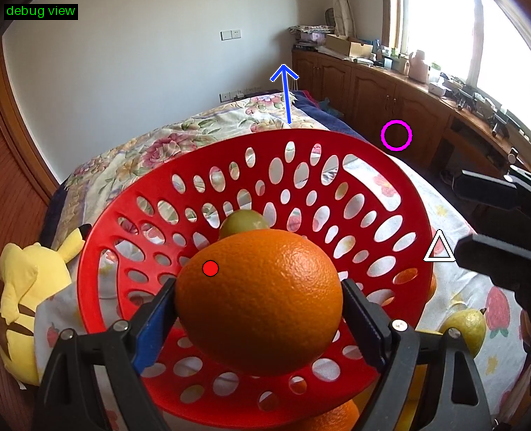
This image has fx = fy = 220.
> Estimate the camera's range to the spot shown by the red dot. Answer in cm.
Estimated at 8.4 centimetres.
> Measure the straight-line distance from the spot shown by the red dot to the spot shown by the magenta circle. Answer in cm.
Close to 148.1 centimetres.
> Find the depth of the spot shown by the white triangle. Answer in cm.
It's about 21.2 centimetres away.
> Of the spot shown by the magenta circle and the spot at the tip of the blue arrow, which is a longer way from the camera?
I think the spot at the tip of the blue arrow.
